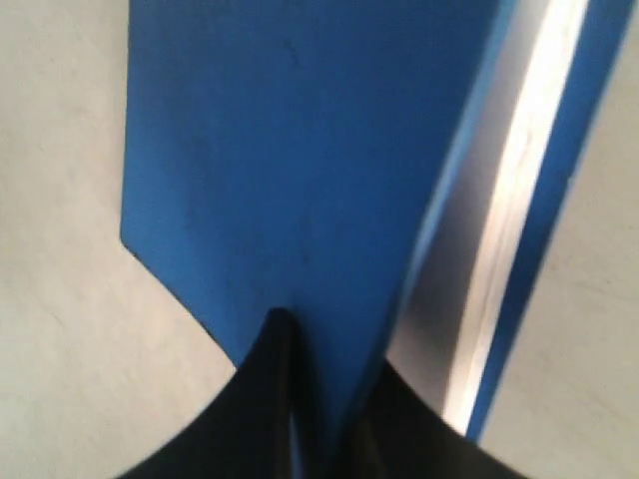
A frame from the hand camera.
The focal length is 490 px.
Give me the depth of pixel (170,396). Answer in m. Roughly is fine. 0.22
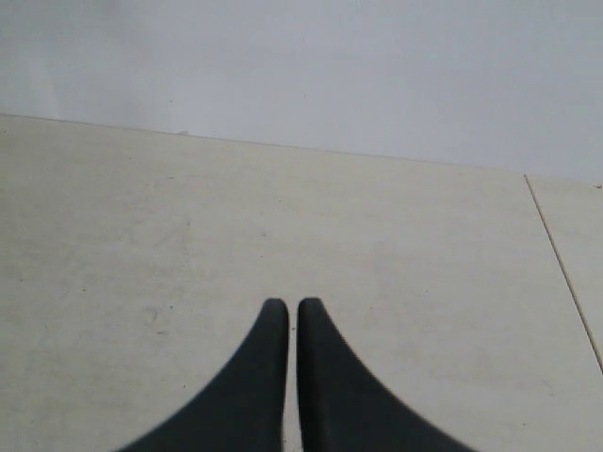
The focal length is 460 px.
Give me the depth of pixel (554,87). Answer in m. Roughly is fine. 0.67
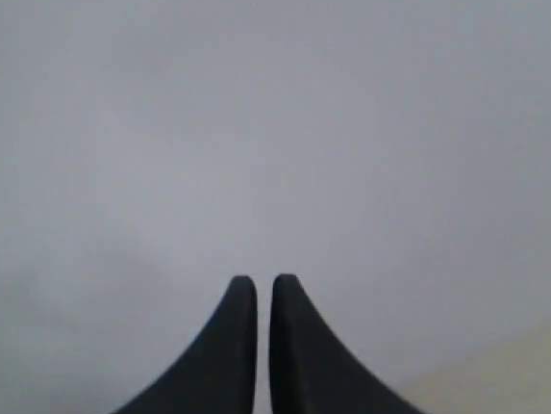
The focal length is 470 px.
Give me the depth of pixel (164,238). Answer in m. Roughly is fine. 0.64
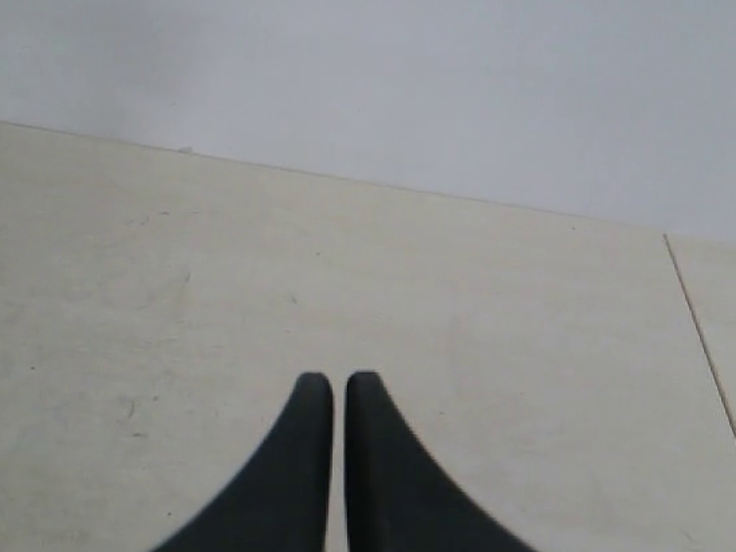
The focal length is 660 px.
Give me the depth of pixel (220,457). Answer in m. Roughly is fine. 0.52
